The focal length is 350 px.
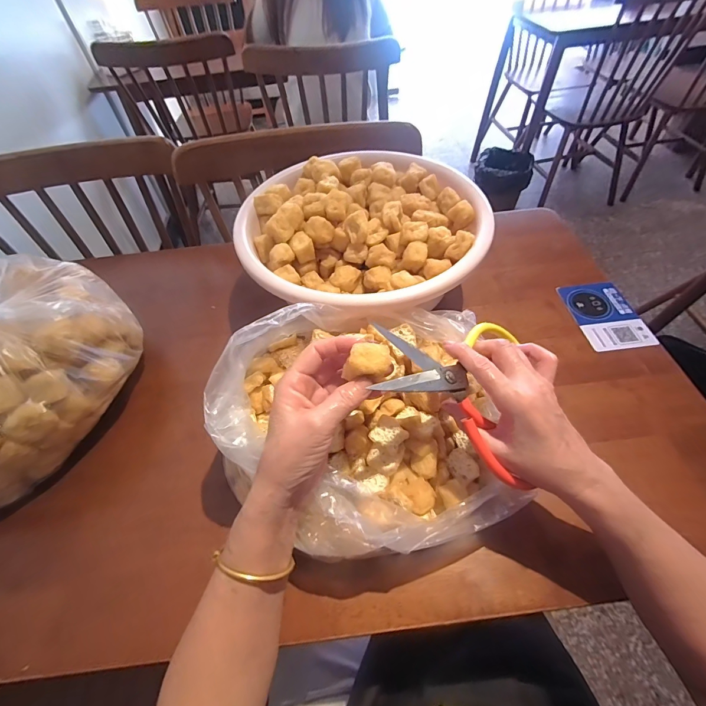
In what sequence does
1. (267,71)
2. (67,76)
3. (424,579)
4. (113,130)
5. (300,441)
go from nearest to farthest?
(300,441)
(424,579)
(267,71)
(67,76)
(113,130)

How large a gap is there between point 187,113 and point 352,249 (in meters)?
1.263

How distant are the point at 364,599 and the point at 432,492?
0.116m

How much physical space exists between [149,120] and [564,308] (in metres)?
1.557

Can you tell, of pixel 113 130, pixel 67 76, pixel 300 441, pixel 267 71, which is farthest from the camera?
pixel 113 130

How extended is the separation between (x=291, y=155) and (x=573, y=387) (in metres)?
0.627

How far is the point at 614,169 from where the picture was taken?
2.017 metres

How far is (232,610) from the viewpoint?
0.839 ft

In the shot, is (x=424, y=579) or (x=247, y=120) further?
(x=247, y=120)

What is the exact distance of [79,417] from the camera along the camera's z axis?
39.3 centimetres

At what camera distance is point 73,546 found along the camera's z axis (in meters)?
0.363

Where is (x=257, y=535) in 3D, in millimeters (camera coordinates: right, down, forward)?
(-69, 132, 254)

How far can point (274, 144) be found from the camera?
65.6 cm

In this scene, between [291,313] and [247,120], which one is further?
[247,120]

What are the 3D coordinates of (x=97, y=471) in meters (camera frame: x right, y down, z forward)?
(-0.305, 0.142, 0.420)

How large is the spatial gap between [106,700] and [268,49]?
5.044ft

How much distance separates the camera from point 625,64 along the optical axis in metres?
1.588

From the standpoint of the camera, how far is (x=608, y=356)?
0.475m

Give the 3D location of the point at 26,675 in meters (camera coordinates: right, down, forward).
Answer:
(-0.286, 0.283, 0.308)

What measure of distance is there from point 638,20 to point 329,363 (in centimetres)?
212.0

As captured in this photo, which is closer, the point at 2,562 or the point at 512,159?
the point at 2,562

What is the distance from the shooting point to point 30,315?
14.44 inches

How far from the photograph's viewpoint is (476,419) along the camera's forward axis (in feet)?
0.993
